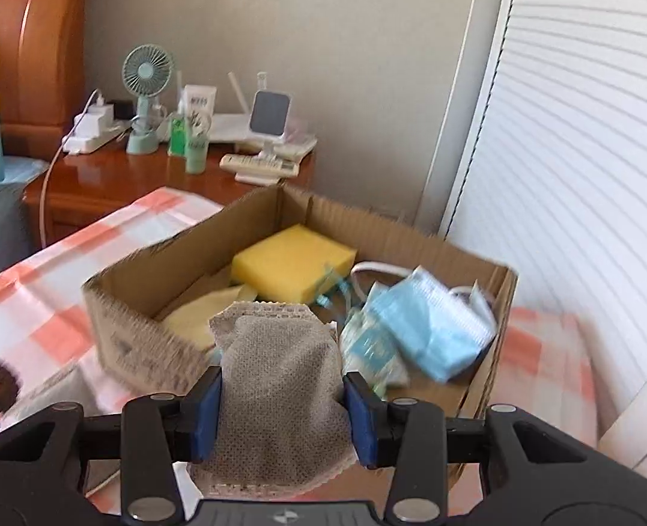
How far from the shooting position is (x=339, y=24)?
0.847 meters

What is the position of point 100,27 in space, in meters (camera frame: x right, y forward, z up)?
(-0.500, 0.834, 0.548)

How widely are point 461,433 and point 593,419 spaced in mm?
334

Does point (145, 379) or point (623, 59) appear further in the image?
point (623, 59)

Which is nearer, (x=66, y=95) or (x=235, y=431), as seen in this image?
(x=235, y=431)

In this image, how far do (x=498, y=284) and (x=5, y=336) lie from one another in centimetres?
43.3

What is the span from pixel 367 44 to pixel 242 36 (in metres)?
0.266

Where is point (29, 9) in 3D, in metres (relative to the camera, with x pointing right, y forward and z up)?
(-0.568, 0.639, 0.512)

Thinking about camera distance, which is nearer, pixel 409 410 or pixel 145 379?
pixel 409 410

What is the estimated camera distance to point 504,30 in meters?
0.765

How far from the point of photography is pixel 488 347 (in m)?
0.307

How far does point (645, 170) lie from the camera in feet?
1.204

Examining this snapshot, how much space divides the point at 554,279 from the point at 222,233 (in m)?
0.422

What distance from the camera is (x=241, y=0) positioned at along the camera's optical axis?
820 millimetres

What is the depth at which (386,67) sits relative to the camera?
89.2 cm

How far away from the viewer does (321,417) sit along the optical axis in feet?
0.432

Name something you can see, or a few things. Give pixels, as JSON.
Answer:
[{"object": "grey mesh cloth", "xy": [280, 387]}]

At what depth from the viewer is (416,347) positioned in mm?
322
